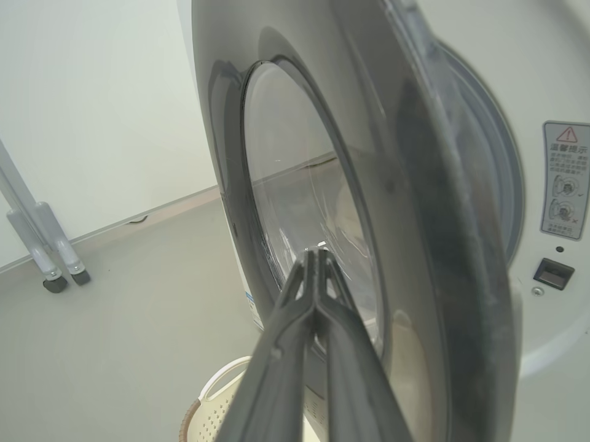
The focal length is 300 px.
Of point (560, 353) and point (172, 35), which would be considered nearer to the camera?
point (560, 353)

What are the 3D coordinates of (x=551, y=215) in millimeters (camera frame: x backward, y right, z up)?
(-203, 183, 4)

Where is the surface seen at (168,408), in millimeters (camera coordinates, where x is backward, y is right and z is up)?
(-632, -255, -380)

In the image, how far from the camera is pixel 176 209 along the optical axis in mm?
1299

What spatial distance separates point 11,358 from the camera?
751mm

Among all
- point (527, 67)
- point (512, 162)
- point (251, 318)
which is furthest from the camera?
point (251, 318)

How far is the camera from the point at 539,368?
24.5 cm

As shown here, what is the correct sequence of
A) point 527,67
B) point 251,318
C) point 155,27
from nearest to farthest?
point 527,67, point 251,318, point 155,27

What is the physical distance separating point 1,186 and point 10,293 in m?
0.322

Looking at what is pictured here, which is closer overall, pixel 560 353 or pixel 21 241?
pixel 560 353

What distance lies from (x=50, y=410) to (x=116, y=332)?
0.661 feet

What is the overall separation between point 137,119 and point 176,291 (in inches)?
23.50

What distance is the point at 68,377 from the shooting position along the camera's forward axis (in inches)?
27.69

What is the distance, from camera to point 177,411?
0.624m

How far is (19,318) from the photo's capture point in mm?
862

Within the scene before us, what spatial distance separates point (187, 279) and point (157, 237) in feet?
0.968

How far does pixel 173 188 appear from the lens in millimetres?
1208

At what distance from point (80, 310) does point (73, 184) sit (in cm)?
42.5

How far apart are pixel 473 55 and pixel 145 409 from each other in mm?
785

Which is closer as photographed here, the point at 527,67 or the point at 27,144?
the point at 527,67

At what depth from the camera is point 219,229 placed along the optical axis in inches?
47.04

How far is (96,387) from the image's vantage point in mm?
681

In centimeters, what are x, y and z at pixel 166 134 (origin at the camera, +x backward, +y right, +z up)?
(-112.3, -45.8, 30.9)
